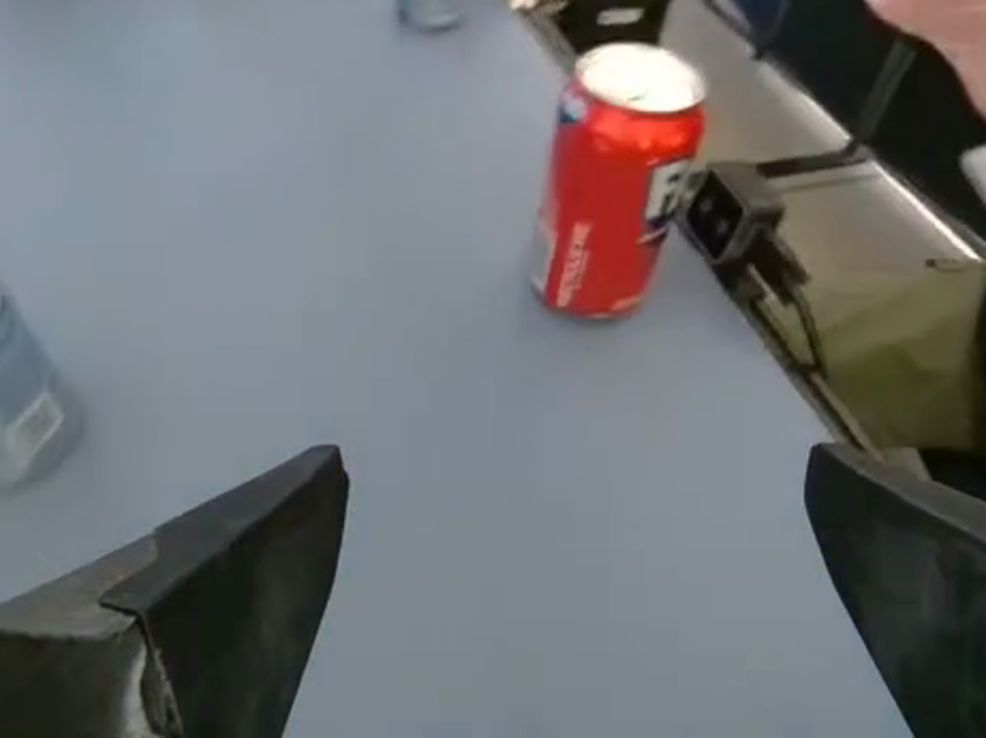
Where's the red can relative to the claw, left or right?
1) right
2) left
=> 1
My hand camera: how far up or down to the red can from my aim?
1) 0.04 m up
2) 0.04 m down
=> 1
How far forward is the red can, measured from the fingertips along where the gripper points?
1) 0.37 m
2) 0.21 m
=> 2
